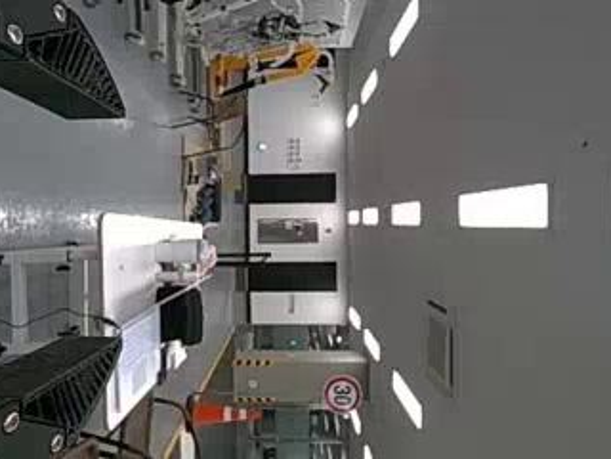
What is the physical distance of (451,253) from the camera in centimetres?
388.6

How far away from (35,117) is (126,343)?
1386mm

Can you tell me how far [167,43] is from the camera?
3774 millimetres

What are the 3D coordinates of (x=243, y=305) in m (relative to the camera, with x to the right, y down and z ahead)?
(-1.289, 1.554, 8.448)

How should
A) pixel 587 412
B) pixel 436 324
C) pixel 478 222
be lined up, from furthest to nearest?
pixel 436 324 → pixel 478 222 → pixel 587 412

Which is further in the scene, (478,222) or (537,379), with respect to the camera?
(478,222)

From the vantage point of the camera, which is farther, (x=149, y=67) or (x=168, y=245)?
(x=149, y=67)

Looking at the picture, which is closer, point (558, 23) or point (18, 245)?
point (18, 245)

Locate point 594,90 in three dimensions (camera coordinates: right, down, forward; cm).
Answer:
(142.4, -68.7, 214.7)

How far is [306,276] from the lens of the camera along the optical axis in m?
8.603

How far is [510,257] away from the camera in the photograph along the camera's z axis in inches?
115.01

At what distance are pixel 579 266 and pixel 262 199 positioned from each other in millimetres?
6451

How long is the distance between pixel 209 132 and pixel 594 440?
15.489 ft

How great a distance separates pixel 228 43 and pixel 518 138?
2.981m

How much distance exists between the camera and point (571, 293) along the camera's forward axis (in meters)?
2.329

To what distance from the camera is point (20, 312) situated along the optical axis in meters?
1.145

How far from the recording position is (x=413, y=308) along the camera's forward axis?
4.972 metres

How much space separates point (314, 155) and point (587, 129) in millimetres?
6171

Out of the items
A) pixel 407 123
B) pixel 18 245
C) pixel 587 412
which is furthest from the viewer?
pixel 407 123

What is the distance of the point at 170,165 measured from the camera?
396.2 cm

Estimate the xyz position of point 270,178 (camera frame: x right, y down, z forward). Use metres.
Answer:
(-0.718, -1.009, 8.218)

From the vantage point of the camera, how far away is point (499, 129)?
3043 mm

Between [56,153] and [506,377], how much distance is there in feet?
10.501
